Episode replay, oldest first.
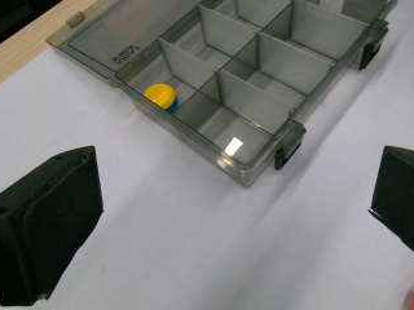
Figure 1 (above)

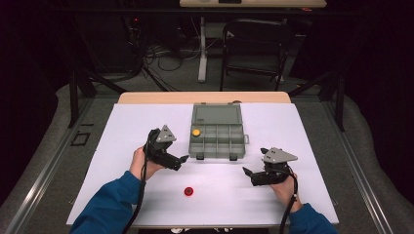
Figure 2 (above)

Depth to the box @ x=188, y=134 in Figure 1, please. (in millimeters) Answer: 190
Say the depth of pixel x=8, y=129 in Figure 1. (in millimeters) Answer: 265
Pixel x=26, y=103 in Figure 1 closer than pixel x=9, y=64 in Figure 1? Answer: yes
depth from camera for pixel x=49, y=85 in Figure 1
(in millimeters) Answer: 285
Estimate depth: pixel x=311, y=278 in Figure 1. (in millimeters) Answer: 168
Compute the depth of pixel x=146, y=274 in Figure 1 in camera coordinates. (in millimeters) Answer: 185
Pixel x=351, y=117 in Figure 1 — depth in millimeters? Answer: 215
